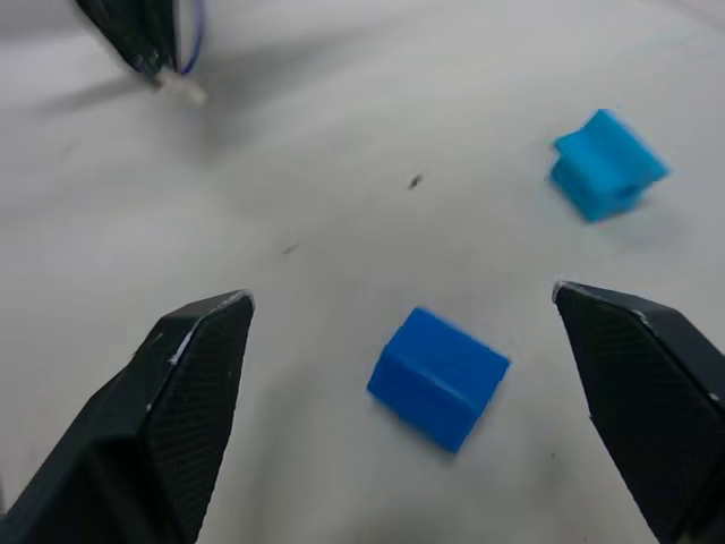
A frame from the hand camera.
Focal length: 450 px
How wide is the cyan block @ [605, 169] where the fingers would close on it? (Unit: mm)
39mm
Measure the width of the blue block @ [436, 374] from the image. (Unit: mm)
29mm
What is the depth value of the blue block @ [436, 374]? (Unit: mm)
113mm
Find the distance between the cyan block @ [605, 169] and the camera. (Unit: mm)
167mm
